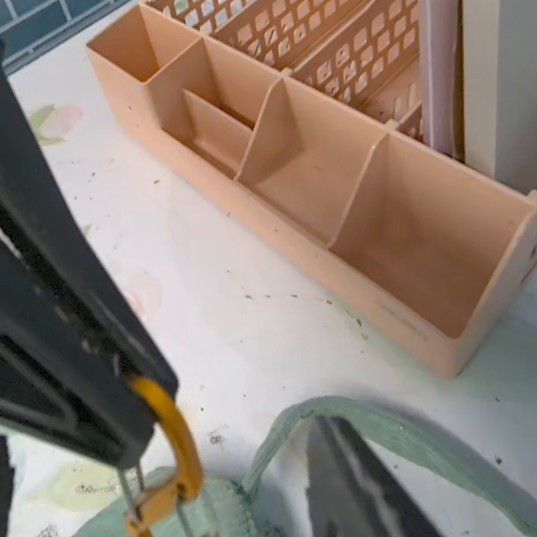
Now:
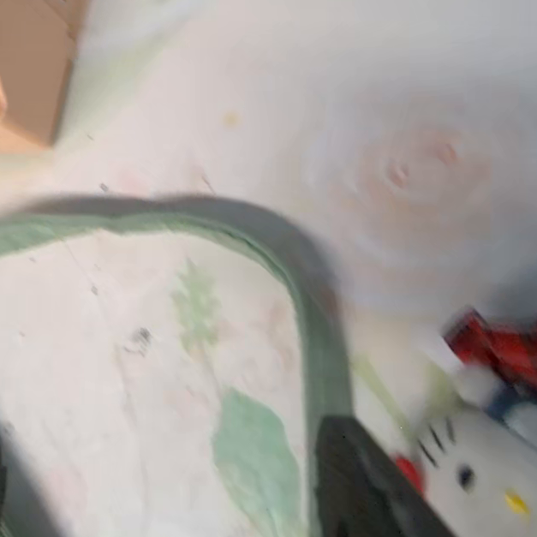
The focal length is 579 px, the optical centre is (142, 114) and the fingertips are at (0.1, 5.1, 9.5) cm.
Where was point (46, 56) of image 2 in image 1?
[499, 305]
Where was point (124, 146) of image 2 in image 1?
[533, 439]
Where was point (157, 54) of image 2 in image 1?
out of view
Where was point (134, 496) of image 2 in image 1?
out of view
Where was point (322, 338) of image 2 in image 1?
out of view
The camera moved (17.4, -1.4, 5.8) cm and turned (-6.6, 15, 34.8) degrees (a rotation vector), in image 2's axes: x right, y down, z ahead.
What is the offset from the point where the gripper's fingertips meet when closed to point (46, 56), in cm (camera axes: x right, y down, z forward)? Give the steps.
In image 1: (499, 305)
Lens distortion: small
With the camera's turn undone = (499, 305) rotated by (6.6, -15, -34.8) degrees = (339, 55)
Parallax in x = 339 - 46 = 293 px
Pixels from centre = 339 - 142 = 197 px
Depth = (focal length * move right - pixels from centre * move ahead) / parallax = (579 * 17.4 - 197 * 5.8) / 293 = (10074.6 - 1142.6) / 293 = 8932 / 293 = 30.5 cm
Right of the camera ≈ -5.1 cm
Down from the camera ≈ -2.9 cm
From the fingertips = (right, down, depth) - fingertips = (-5.1, -2.9, 30.5) - (0.1, 5.1, 9.5) = (-5.2, -8.0, 21.0) cm
Between the fingers? no
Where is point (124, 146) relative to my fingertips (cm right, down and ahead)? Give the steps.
In image 1: (533, 439)
Lens distortion: small
With the camera's turn undone = (533, 439) rotated by (6.6, -15, -34.8) degrees = (413, 132)
Parallax in x = 413 - 124 = 289 px
Pixels from centre = 413 - 142 = 271 px
Depth = (focal length * move right - pixels from centre * move ahead) / parallax = (579 * 17.4 - 271 * 5.8) / 289 = (10074.6 - 1571.8) / 289 = 8502.8 / 289 = 29.4 cm
Right of the camera = (x - centre x) * depth / focal length = (124 - 142) * 29.4 / 579 = -0.9 cm
Down from the camera = (y - centre y) * depth / focal length = (146 - 114) * 29.4 / 579 = 1.6 cm
From the fingertips = (right, down, depth) - fingertips = (-0.9, 1.6, 29.4) - (0.1, 5.1, 9.5) = (-1.0, -3.5, 19.9) cm
Between the fingers? no
